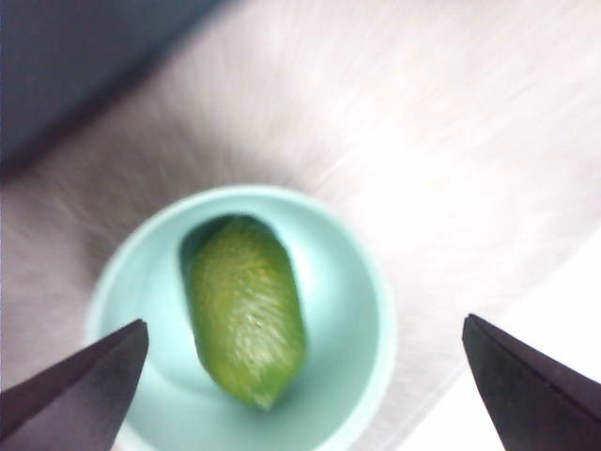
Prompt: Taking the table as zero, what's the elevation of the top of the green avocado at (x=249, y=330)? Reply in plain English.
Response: Its top is 4.9 centimeters up.

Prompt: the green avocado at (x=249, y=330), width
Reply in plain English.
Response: Roughly 4.7 centimeters.

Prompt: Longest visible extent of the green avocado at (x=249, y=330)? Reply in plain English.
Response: It's about 8.6 centimeters long.

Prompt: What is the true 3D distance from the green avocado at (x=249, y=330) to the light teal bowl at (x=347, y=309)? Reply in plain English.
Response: Straight line: 5.0 centimeters.

